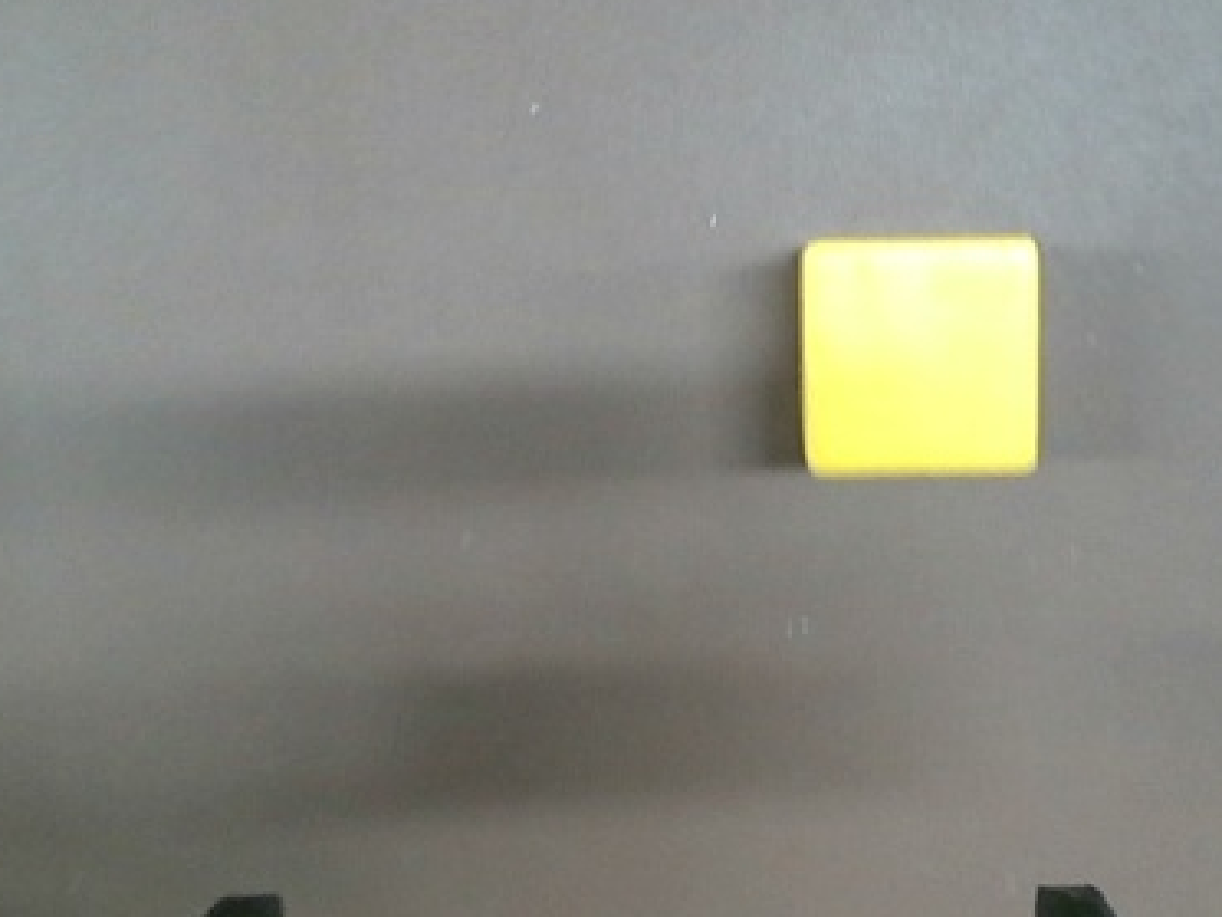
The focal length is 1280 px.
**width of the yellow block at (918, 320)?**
around 4.8cm

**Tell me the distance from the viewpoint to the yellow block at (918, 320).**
around 26.3cm

